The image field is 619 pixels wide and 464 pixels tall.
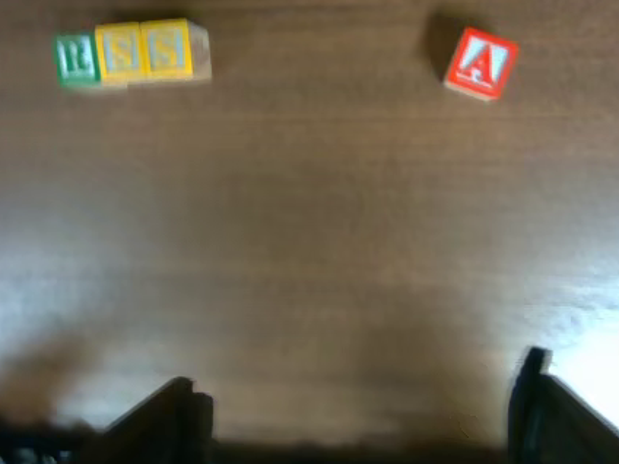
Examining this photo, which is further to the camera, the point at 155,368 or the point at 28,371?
the point at 28,371

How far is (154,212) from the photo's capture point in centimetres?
34.9

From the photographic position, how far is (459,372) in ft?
1.076

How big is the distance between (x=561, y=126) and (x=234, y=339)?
26.7 centimetres

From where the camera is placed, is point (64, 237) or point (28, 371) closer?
point (64, 237)

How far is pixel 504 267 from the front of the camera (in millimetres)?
307

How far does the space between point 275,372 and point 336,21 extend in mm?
249

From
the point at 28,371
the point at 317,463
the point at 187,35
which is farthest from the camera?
the point at 28,371

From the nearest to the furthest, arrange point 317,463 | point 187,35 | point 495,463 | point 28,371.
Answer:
point 187,35 < point 495,463 < point 317,463 < point 28,371

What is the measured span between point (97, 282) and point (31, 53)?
17.1 centimetres

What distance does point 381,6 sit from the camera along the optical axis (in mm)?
289

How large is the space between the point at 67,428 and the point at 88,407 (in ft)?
0.100

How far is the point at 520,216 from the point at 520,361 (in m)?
0.101

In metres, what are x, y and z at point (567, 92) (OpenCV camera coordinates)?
(0.156, -0.084, 0.278)

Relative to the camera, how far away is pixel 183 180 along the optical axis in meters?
0.339

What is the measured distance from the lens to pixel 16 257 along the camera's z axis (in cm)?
38.1

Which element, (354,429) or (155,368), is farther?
(155,368)

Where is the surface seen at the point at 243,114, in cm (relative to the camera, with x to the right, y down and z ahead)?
(-4.4, -7.9, 32.1)

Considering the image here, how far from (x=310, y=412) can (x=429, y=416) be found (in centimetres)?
8.9

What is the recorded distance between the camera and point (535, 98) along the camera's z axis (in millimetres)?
282

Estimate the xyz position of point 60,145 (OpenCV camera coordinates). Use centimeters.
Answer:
(-18.1, -6.3, 35.3)

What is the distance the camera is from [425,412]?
339mm

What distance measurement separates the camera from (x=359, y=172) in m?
0.313
